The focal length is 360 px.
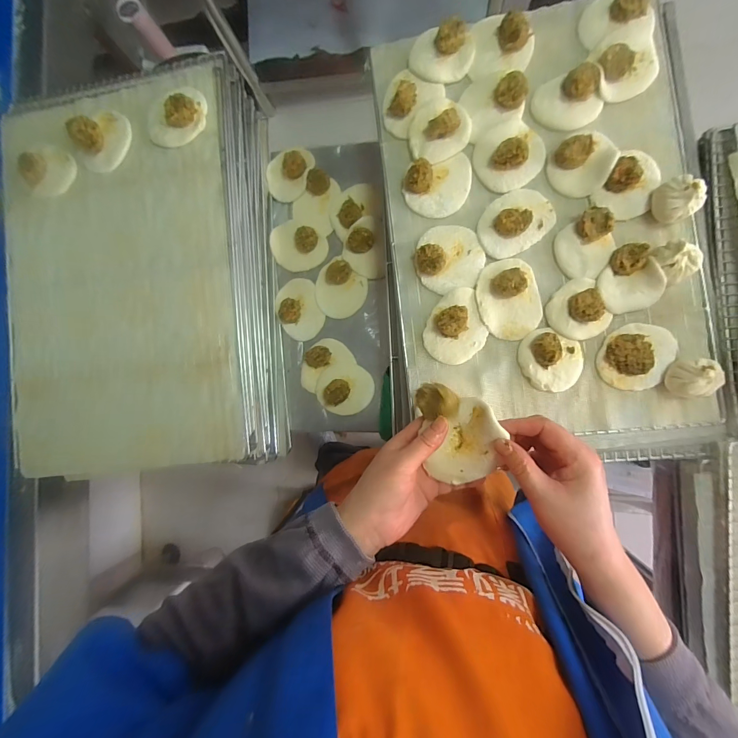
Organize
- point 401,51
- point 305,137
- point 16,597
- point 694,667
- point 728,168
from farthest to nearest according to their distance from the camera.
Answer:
1. point 305,137
2. point 16,597
3. point 401,51
4. point 728,168
5. point 694,667

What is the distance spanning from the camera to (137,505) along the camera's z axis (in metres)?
1.447

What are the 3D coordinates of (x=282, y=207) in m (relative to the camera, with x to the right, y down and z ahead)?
(-0.155, -0.288, 0.640)

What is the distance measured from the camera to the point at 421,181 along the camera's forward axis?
0.496 metres

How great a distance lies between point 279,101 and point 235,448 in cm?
144.3

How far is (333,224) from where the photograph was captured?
24.62 inches

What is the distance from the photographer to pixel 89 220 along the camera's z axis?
1.856ft

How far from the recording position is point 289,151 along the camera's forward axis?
610mm

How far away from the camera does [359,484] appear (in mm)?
330

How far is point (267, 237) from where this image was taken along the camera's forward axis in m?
0.626

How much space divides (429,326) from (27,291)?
644 mm

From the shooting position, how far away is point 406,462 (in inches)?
12.64

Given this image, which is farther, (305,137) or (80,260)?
(305,137)

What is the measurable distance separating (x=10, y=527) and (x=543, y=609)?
877 mm

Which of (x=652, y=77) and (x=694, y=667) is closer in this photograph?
(x=694, y=667)

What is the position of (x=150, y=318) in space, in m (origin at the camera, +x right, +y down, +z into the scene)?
(-0.331, -0.077, 0.546)

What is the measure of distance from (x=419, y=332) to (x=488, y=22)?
438 millimetres

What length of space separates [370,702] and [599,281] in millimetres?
510

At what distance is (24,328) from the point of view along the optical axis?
583mm

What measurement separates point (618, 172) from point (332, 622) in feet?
1.938

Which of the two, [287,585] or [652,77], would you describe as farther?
[652,77]

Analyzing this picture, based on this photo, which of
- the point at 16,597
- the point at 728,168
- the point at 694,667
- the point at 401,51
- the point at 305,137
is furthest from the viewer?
the point at 305,137

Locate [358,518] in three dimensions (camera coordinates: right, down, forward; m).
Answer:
(-0.009, 0.131, 0.315)
